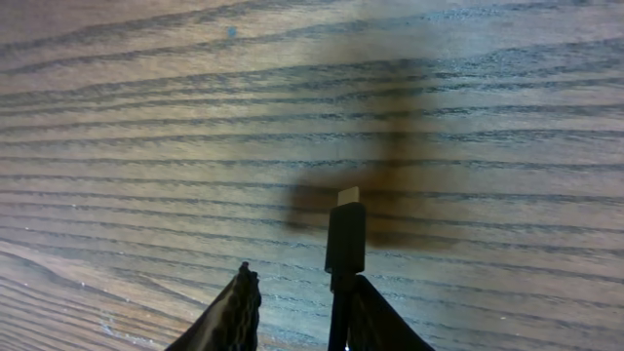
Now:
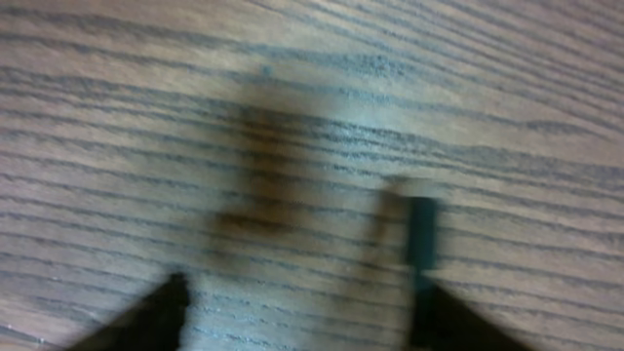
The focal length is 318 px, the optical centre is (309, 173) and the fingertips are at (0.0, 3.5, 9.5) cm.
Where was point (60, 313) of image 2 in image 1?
[133, 279]
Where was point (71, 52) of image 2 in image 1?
[81, 65]
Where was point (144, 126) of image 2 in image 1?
[146, 115]
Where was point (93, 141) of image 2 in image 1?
[114, 138]
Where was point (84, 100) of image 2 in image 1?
[100, 104]
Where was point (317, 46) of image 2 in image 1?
out of view
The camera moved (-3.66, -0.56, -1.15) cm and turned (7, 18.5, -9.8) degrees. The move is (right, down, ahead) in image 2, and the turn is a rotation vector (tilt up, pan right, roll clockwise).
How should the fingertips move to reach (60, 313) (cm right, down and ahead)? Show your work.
Same point in image 1: (133, 279)
Lens distortion: small
Without the rotation = (133, 279) rotated by (-7, -18.5, 9.8) degrees = (-83, 311)
Shift in x = -83 − 60 = -143 px
Pixels from centre = -83 − 309 = -392 px
Depth = (focal length × move right − pixels from centre × move ahead) / shift = (318 × (-3.66) − (-392) × (-1.15)) / (-143) = (-1163.88 − 450.8) / (-143) = -1614.68 / (-143) = 11.3 cm
Right of the camera ≈ -9.0 cm
Down from the camera ≈ 5.0 cm
Offset = (right, down, depth) − fingertips = (-9.0, 5.0, 11.3) − (0.0, 3.5, 9.5) = (-9.0, 1.5, 1.8) cm
Between the fingers? no
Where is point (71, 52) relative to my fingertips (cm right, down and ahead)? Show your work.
Same point in image 1: (81, 65)
Lens distortion: small
Without the rotation = (81, 65) rotated by (-7, -18.5, 9.8) degrees = (-80, 19)
Shift in x = -80 − 71 = -151 px
Pixels from centre = -80 − 309 = -389 px
Depth = (focal length × move right − pixels from centre × move ahead) / shift = (318 × (-3.66) − (-389) × (-1.15)) / (-151) = (-1163.88 − 447.35) / (-151) = -1611.23 / (-151) = 10.7 cm
Right of the camera ≈ -8.1 cm
Down from the camera ≈ -4.2 cm
Offset = (right, down, depth) − fingertips = (-8.1, -4.2, 10.7) − (0.0, 3.5, 9.5) = (-8.1, -7.7, 1.2) cm
Between the fingers? no
